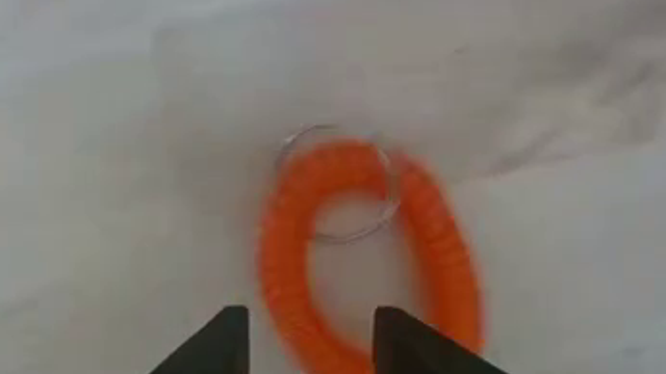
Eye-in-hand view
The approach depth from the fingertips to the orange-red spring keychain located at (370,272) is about 1.2 inches.
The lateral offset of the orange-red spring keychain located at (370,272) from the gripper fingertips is 0.6 inches right.
